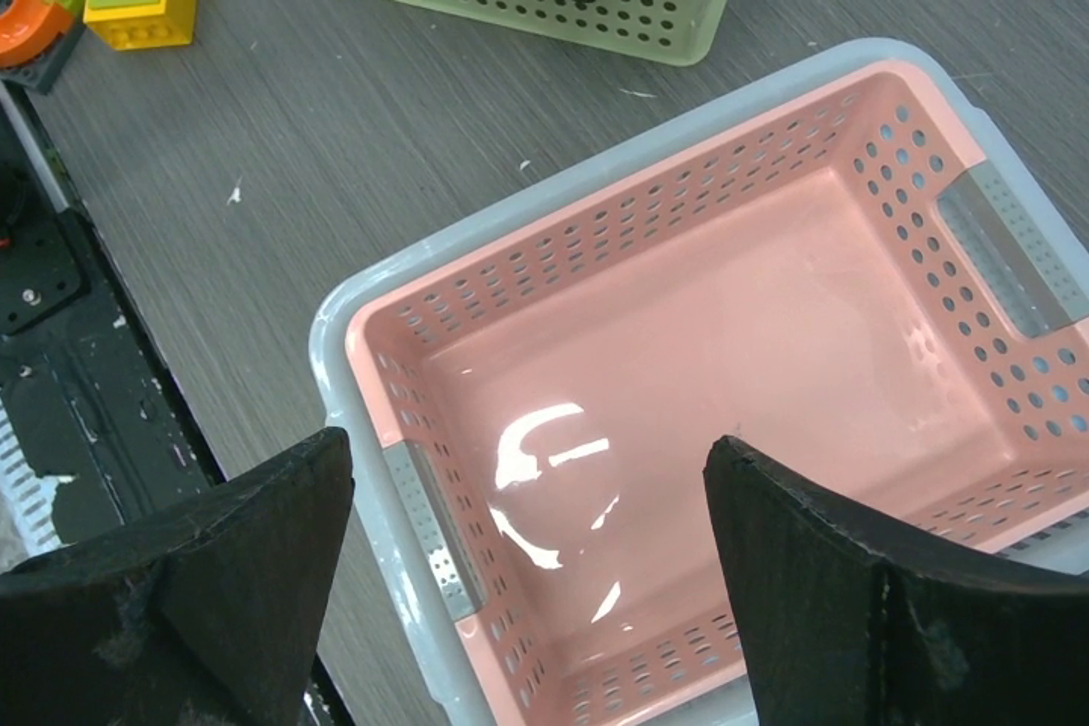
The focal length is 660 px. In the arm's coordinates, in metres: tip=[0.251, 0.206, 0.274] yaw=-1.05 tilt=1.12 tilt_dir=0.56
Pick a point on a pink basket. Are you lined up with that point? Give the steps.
Pink basket: at (749, 298)
Where the gripper would land if it went straight down: (563, 501)
Error right in the picture: about 0.109 m
Error up in the picture: about 0.114 m
Picture right, in the arm's axes = (cos(yaw), sin(yaw)) = (cos(-1.05), sin(-1.05)) = (0.498, -0.867)
Picture up, in the arm's axes = (-sin(yaw), cos(yaw)) = (0.867, 0.498)
Move = error right * picture right + error up * picture up = 0.109 * (0.498, -0.867) + 0.114 * (0.867, 0.498) = (0.153, -0.038) m
Target = tip + move = (0.251, 0.206) + (0.153, -0.038) = (0.404, 0.168) m
Distance to move = sqrt(0.153^2 + (-0.038)^2) = 0.158 m
Lined up (within 0.02 m)? 0.158 >= 0.02, so no
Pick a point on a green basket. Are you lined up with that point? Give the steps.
Green basket: at (661, 31)
Where the gripper would land if it went straight down: (563, 501)
Error right in the picture: about 0.067 m
Error up in the picture: about 0.298 m
Picture right, in the arm's axes = (cos(yaw), sin(yaw)) = (cos(-1.05), sin(-1.05)) = (0.498, -0.867)
Picture up, in the arm's axes = (-sin(yaw), cos(yaw)) = (0.867, 0.498)
Move = error right * picture right + error up * picture up = 0.067 * (0.498, -0.867) + 0.298 * (0.867, 0.498) = (0.292, 0.090) m
Target = tip + move = (0.251, 0.206) + (0.292, 0.090) = (0.543, 0.296) m
Distance to move = sqrt(0.292^2 + 0.090^2) = 0.306 m
Lined up (within 0.02 m)? 0.306 >= 0.02, so no
